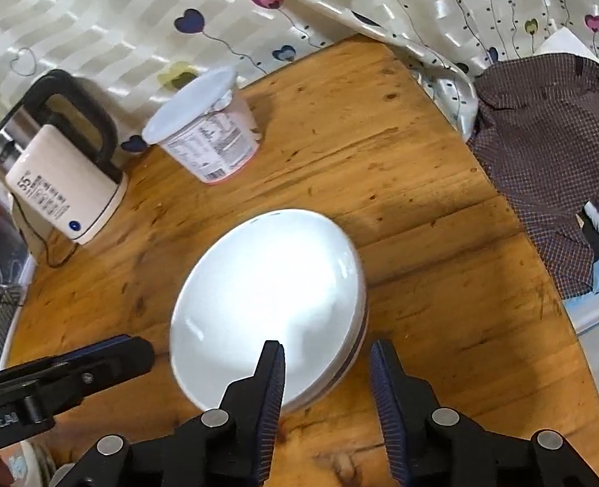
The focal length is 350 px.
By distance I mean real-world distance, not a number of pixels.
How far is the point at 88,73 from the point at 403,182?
0.49 m

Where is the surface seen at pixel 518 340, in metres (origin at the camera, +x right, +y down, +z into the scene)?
(0.112, 0.049, 0.149)

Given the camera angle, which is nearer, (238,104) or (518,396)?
(518,396)

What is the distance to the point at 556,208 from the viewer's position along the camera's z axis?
0.41m

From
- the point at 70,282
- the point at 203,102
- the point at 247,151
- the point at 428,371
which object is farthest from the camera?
the point at 70,282

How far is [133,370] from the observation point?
14.9 centimetres

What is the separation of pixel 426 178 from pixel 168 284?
244 mm

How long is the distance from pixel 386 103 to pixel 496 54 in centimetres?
42.6

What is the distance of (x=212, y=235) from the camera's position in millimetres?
322

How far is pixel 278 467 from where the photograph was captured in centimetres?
17.2

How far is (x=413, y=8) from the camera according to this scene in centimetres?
42.9

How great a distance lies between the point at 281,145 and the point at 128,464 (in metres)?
0.33

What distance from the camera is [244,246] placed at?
0.20 meters

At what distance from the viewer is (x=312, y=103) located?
381 mm

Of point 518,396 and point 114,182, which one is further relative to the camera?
point 114,182

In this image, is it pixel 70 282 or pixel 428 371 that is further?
pixel 70 282

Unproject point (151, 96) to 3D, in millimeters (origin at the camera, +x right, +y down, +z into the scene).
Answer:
(-244, -239, 502)

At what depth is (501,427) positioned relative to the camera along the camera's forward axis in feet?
0.43

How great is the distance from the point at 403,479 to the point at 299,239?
13.2cm

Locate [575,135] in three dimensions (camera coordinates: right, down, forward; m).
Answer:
(0.385, -0.159, 0.366)

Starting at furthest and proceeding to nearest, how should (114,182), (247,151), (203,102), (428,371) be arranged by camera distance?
(114,182) > (247,151) > (203,102) > (428,371)

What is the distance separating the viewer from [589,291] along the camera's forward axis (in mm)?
377

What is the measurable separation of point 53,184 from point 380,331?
480mm
